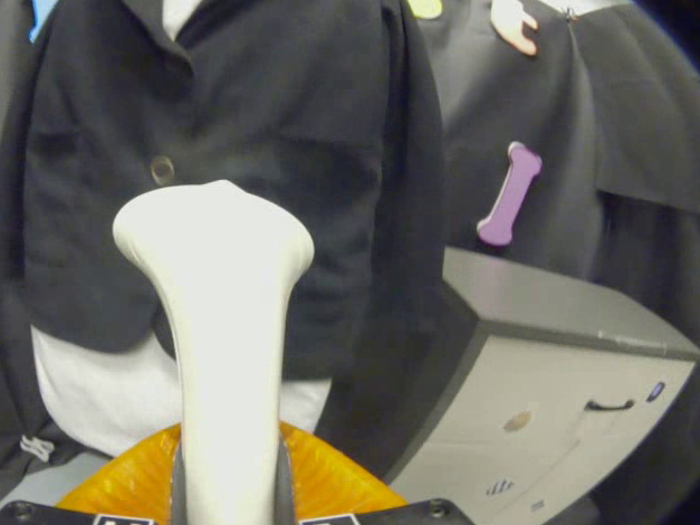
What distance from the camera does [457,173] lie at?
810 millimetres

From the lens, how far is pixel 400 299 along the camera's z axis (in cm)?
36.2

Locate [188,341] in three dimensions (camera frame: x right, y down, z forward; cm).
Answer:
(-5.8, 3.3, 11.9)

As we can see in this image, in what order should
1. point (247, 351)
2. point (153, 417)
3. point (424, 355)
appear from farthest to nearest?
point (424, 355) → point (153, 417) → point (247, 351)

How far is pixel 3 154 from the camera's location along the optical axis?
0.245 m

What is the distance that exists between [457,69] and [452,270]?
2.057ft

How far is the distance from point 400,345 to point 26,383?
3.994 ft

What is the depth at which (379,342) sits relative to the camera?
38.3cm

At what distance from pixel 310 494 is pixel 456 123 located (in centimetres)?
86.0

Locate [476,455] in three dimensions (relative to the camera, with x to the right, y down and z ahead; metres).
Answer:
(0.171, 0.245, 0.346)

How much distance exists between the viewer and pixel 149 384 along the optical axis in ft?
0.935

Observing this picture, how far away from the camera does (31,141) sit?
241mm

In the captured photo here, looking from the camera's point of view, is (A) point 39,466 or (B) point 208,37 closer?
(B) point 208,37

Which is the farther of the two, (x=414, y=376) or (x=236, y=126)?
(x=414, y=376)

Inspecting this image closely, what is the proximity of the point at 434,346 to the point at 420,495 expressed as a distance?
0.789ft

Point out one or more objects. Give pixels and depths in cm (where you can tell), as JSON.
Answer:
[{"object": "garment steamer", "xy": [222, 321], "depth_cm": 12.3}, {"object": "pale drawer cabinet", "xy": [550, 399]}]

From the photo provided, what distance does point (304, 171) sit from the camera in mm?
287

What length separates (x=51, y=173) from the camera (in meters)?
0.253
